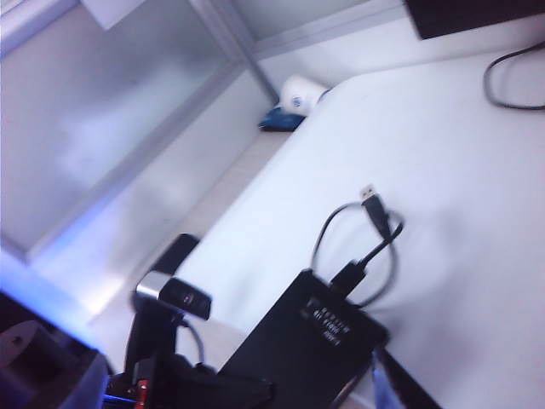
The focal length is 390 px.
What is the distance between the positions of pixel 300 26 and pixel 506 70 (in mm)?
372

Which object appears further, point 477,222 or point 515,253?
point 477,222

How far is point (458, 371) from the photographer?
0.839 feet

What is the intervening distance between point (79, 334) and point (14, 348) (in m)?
0.45

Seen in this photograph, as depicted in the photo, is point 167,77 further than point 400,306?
Yes

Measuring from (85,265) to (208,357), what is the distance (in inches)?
14.64

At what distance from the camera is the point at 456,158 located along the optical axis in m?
0.39

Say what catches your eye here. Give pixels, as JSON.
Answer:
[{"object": "data cable", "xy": [358, 243]}, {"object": "free plug", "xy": [370, 194]}]

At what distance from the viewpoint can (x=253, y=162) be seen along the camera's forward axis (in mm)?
788

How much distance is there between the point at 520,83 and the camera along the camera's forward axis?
419 millimetres

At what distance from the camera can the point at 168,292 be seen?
0.31m

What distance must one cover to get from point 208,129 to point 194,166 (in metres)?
0.08

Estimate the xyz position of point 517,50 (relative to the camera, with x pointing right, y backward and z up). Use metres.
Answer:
(0.286, -0.463, 0.182)

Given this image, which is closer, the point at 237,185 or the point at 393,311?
the point at 393,311

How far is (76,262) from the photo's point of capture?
0.68 metres

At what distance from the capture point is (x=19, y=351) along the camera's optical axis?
0.27m

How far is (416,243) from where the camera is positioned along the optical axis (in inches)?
13.68

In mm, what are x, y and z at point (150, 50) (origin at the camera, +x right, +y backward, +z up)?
(-238, -730, 286)
